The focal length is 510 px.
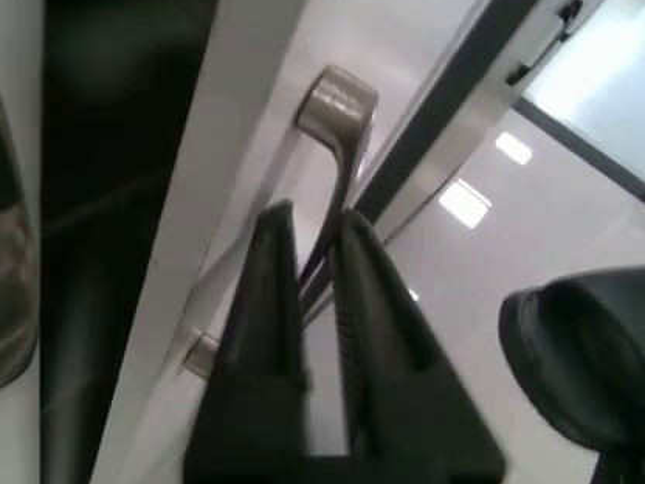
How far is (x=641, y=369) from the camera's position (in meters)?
0.245

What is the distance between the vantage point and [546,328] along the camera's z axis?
264 millimetres

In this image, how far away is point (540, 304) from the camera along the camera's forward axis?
27.4cm

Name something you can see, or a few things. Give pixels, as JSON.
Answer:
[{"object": "handle bar", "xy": [331, 121]}]

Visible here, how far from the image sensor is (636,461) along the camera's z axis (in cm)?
23.6

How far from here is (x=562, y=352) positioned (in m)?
0.256

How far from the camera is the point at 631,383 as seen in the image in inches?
9.67

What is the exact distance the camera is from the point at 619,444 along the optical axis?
236 millimetres
